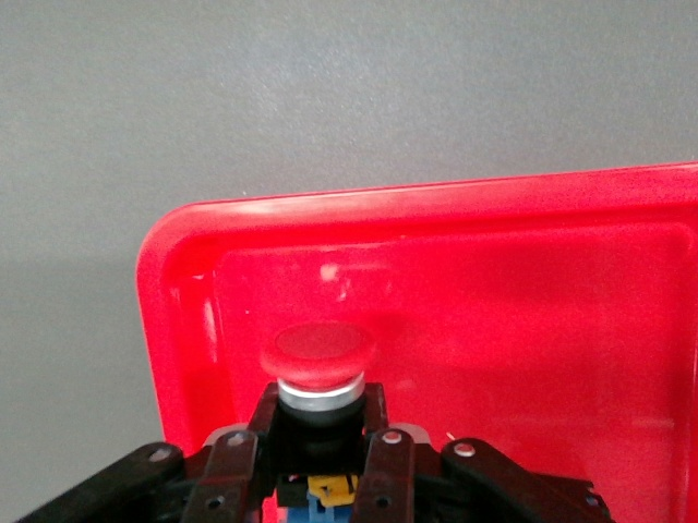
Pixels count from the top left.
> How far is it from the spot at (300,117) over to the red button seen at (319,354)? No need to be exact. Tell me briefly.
The distance is about 11 cm.
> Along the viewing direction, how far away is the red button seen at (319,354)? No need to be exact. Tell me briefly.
The red button seen at (319,354) sits about 13 cm away.
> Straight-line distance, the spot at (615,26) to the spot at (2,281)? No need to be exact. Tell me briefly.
My estimate is 32 cm.
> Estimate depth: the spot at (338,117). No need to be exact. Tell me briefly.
About 18 cm from the camera.
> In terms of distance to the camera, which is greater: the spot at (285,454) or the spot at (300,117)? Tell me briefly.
The farther one is the spot at (300,117).
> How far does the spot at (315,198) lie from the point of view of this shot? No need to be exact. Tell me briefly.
Depth: 17 cm.
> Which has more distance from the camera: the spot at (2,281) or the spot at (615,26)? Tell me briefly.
The spot at (2,281) is further away.
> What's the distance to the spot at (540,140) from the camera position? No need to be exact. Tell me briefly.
It's about 17 cm away.
